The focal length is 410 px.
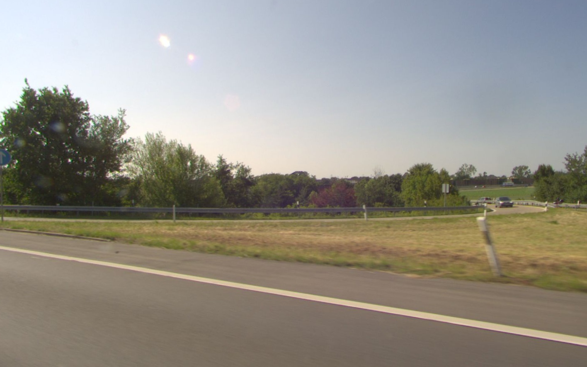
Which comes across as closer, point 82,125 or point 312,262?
point 312,262

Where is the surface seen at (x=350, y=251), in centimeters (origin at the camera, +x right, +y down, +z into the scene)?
(152, 174, 1076)

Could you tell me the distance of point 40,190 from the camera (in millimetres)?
32480

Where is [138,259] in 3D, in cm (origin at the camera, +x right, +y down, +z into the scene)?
(-339, 161, 905)

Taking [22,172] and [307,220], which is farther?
[22,172]

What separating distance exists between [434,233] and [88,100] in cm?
2911

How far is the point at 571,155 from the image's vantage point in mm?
68109

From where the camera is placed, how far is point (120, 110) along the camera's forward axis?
32.5m

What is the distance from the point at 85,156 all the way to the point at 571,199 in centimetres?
7323

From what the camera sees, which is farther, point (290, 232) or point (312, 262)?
point (290, 232)

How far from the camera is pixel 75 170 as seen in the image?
3175 centimetres

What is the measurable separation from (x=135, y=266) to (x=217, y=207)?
25.8 meters

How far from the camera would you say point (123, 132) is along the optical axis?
33725mm

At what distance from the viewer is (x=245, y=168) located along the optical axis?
42413mm

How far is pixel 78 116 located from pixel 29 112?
11.0 ft

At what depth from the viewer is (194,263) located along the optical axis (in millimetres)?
8558

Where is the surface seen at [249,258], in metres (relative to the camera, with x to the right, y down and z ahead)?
(-0.99, 1.66, 9.40)

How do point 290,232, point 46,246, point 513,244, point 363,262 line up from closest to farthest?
point 363,262 → point 46,246 → point 513,244 → point 290,232

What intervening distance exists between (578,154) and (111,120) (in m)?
72.2

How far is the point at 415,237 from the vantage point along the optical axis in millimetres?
18831

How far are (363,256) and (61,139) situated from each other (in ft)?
96.9

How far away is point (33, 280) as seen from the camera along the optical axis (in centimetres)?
696

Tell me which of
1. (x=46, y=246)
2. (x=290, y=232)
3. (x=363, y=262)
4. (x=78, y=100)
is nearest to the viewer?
(x=363, y=262)
